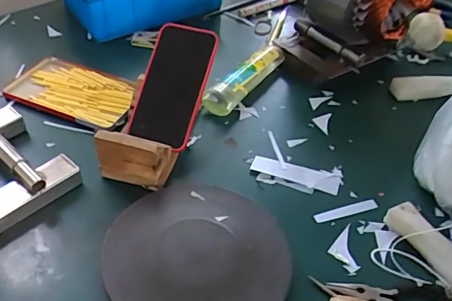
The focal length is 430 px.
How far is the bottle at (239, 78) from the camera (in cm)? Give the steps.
Endpoints: (207, 112), (275, 45)
True size ≈ 14.9 cm
Size in pixels = √((275 - 207)² + (112 - 45)²) = 95 px
Distance = focal length · true size / size in pixels = 430 · 14.9 / 95 = 67.4 cm
